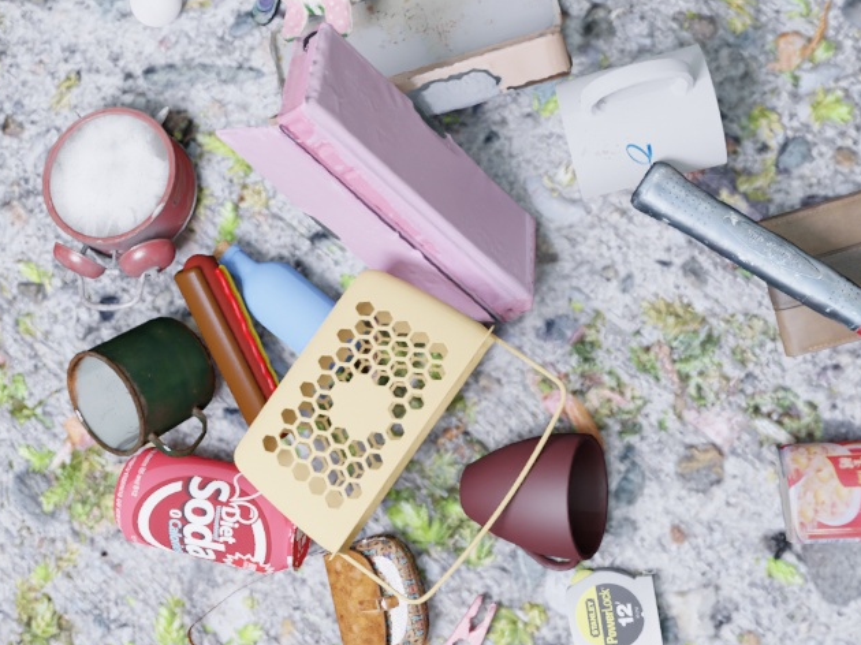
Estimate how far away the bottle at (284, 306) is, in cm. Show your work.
Edges: (224, 251), (319, 329)
Physical size ~ 9.3 cm
Size in the image = sqrt((319 - 224)**2 + (329 - 251)**2) = 123 px
Focal length ~ 1250 px
Depth = focal length * physical size / size in the image = 1250 * 9.3 / 123 = 94.5 cm
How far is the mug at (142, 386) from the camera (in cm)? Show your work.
Edges: (80, 419), (204, 344)
Physical size ~ 10.9 cm
Size in the image = sqrt((204 - 80)**2 + (419 - 344)**2) = 145 px
Depth = focal length * physical size / size in the image = 1250 * 10.9 / 145 = 94.0 cm
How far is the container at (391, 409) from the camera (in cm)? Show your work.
Edges: (478, 322), (319, 546)
Physical size ~ 18.6 cm
Size in the image = sqrt((478 - 319)**2 + (546 - 322)**2) = 275 px
Depth = focal length * physical size / size in the image = 1250 * 18.6 / 275 = 84.5 cm
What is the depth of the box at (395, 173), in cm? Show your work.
Edges: (284, 84), (529, 310)
Physical size ~ 22.8 cm
Size in the image = sqrt((529 - 284)**2 + (310 - 84)**2) = 333 px
Depth = focal length * physical size / size in the image = 1250 * 22.8 / 333 = 85.6 cm
